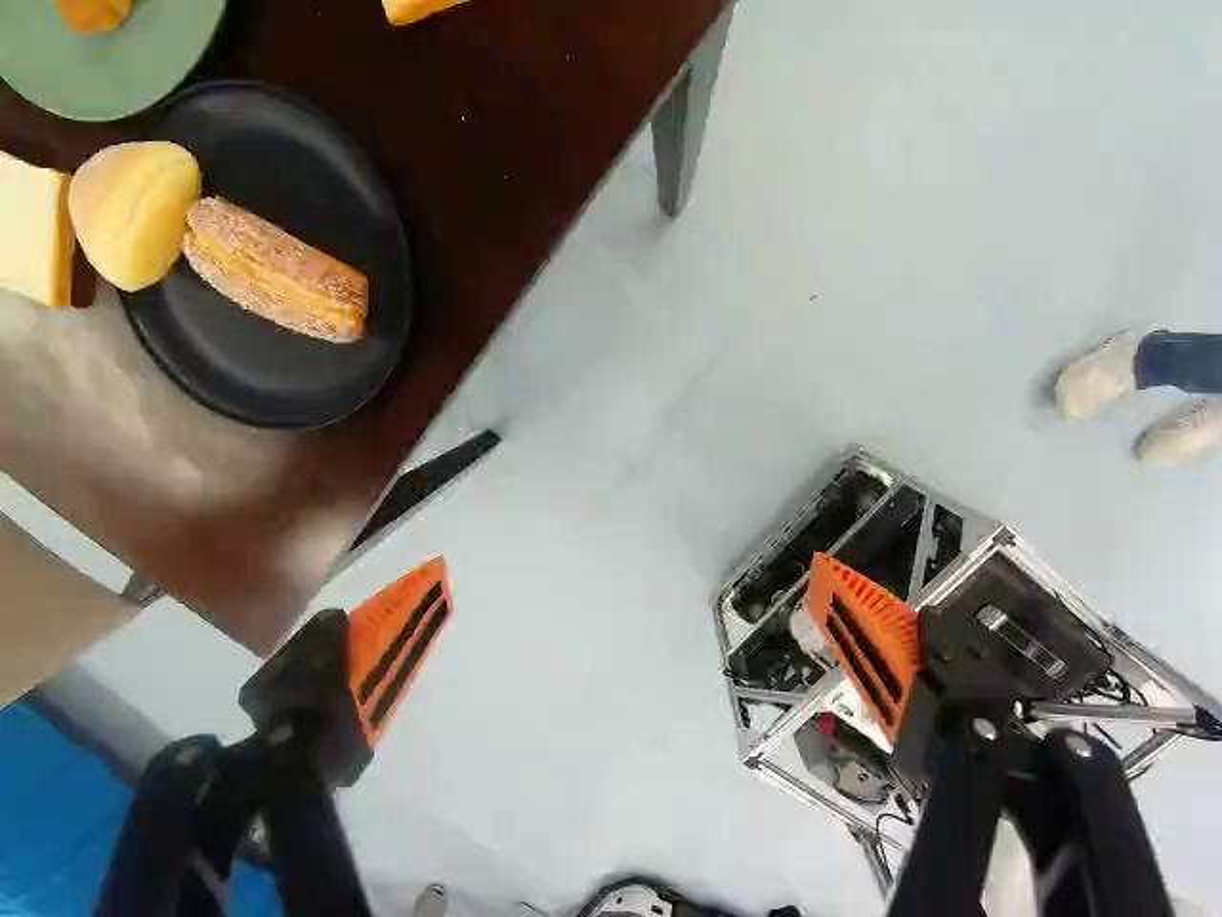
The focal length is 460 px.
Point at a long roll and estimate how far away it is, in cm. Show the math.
Position in the image: (279, 272)
Edge pixels: (254, 313), (295, 237)
Size in pixels = √((295 − 254)² + (313 − 237)²) = 86 px
Physical size ≈ 6.3 cm
Distance = focal length × physical size ÷ size in pixels = 460 × 6.3 ÷ 86 = 33.7 cm
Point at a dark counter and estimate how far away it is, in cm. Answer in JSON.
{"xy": [505, 115], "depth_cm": 33.2}
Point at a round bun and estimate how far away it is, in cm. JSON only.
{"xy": [132, 216], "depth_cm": 31.2}
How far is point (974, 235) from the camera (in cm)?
100.0
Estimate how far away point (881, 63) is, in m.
0.908
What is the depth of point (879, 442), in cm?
114.4
